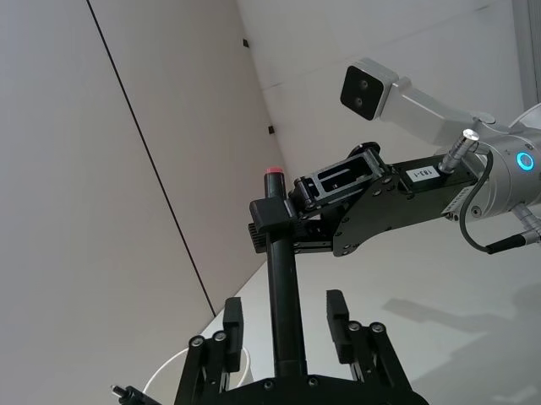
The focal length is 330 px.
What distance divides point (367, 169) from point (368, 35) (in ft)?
1.981

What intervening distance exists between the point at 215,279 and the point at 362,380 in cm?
47.9

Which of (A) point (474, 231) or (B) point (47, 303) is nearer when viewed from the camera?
(B) point (47, 303)

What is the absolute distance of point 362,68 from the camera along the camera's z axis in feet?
0.970

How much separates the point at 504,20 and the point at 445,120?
480mm

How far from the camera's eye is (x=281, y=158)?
855 millimetres

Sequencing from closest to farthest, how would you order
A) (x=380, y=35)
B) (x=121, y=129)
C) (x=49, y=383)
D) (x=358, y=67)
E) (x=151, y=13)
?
(x=358, y=67) → (x=49, y=383) → (x=121, y=129) → (x=151, y=13) → (x=380, y=35)

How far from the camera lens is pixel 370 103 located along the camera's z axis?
0.306 meters

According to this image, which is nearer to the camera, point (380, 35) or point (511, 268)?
point (511, 268)

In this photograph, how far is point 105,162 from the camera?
43.0cm

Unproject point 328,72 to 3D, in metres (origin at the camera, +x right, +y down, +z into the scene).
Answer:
(0.124, -0.277, 0.731)

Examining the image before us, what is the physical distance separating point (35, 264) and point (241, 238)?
370mm

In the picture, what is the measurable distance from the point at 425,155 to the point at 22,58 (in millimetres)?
701

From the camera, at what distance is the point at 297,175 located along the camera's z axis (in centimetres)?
85.0

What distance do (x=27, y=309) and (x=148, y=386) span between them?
166 mm

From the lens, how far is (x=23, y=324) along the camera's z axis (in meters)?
0.328

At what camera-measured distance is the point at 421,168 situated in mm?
215

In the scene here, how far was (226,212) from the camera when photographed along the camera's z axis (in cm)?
63.5

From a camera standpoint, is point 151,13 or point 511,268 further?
point 151,13

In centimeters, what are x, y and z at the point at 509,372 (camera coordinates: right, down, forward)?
(22.7, 16.8, 31.7)

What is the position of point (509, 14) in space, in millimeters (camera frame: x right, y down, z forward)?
(415, -321, 578)

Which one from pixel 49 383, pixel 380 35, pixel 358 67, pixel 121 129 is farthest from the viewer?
pixel 380 35

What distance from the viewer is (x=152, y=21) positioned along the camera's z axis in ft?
1.738
